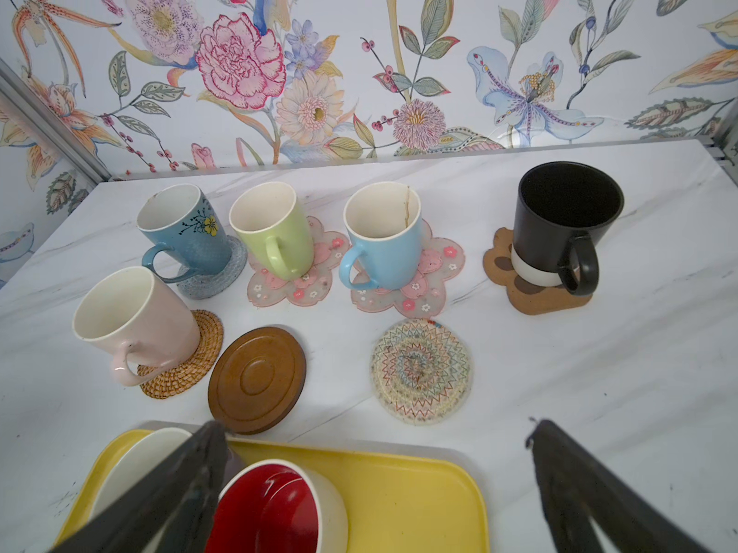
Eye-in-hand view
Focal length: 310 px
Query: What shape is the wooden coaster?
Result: The wooden coaster is round.
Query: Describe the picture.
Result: Several colorful mugs sit on assorted coasters on a white marbled table, with a yellow tray holding more cups in front and a floral-patterned wall behind.
Query: What's the range from the camera to the rattan coaster located at column 193, row 369? Reply in plain English.
Result: The camera is 378 mm from the rattan coaster located at column 193, row 369.
Query: i need the depth for the point at column 224, row 114
Reply in plain English.
Result: 569 mm or so.
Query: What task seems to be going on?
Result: Mugs seem to be getting placed onto coasters.
